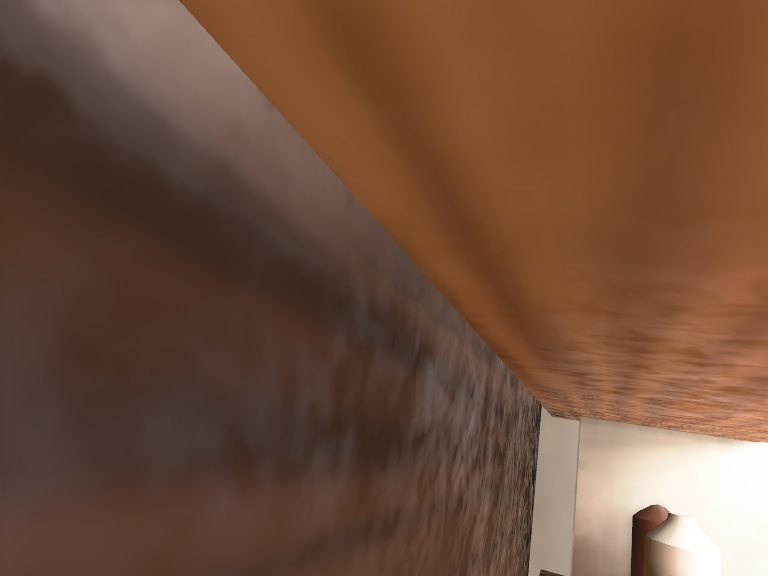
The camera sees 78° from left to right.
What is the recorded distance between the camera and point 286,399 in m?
0.157

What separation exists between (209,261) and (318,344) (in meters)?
0.063

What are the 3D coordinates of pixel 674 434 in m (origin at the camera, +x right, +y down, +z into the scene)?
(0.592, 0.298, 0.970)

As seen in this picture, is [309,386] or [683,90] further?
[309,386]

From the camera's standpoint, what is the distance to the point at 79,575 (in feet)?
0.308

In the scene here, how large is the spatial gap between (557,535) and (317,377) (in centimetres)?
231.0

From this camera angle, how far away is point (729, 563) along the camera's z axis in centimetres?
88.2

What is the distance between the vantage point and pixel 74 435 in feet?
0.299

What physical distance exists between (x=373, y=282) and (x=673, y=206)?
0.132m

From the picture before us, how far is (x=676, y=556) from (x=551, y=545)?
1.592 metres

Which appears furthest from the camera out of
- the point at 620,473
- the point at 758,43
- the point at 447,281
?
the point at 620,473

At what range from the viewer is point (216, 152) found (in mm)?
121

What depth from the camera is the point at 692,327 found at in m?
0.199

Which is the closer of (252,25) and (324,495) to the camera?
(252,25)

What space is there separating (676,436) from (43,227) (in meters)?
1.143

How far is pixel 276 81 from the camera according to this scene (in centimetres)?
8.6

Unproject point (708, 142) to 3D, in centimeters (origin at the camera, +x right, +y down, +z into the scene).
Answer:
(5.7, -2.5, 8.3)

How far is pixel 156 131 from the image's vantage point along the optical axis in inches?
4.11

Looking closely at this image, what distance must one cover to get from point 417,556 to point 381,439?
0.121 m

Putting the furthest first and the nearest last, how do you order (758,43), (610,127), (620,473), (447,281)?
(620,473), (447,281), (610,127), (758,43)

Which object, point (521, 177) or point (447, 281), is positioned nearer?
point (521, 177)

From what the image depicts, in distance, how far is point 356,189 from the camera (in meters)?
0.124

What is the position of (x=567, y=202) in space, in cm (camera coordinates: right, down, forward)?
(4.3, -2.0, 11.2)
